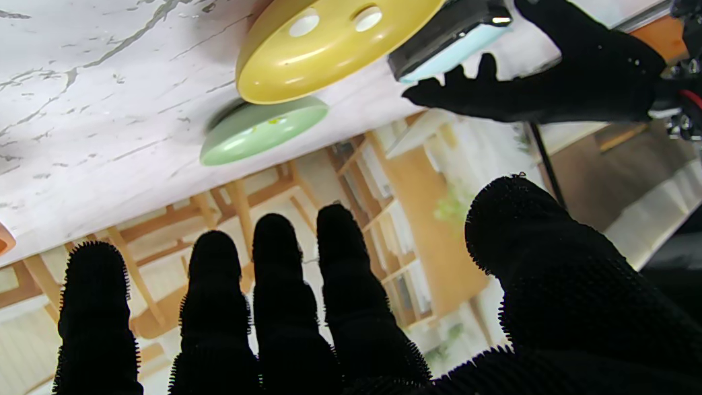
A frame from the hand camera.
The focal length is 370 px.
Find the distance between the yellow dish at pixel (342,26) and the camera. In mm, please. 181
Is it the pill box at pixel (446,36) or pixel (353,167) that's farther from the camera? pixel (353,167)
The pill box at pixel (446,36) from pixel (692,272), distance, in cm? 478.0
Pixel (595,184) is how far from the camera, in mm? 1778
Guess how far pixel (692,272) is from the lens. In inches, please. 147.0
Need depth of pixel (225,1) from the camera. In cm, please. 12.5
